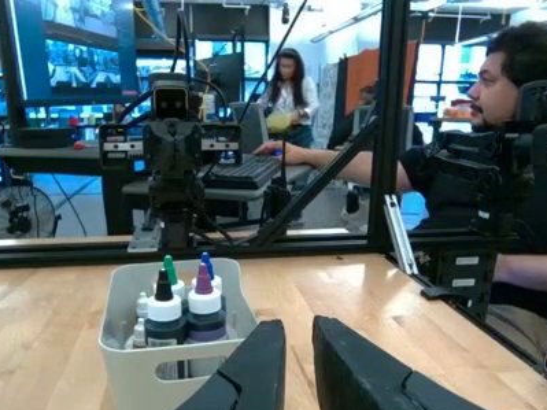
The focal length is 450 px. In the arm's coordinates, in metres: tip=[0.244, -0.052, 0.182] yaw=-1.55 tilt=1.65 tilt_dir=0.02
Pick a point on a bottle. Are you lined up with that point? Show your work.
Bottle: pixel (204, 327)
Going straight down, the gripper lands: below the image
Offset right in the image ~ -0.050 m
Offset up in the image ~ 0.246 m
Image right, in the arm's axes = (cos(yaw), sin(yaw)) = (cos(-1.55), sin(-1.55)) = (0.021, -1.000)
Image up, in the arm's axes = (-sin(yaw), cos(yaw)) = (1.000, 0.021)
Move = offset right * image right + offset up * image up = -0.050 * (0.021, -1.000) + 0.246 * (1.000, 0.021) = (0.245, 0.055) m
New position = tip + move = (0.244, -0.052) + (0.245, 0.055) = (0.489, 0.003) m
Distance to move = sqrt(0.245**2 + 0.055**2) = 0.251 m
Lined up (within 0.02 m)? 0.251 >= 0.02, so no
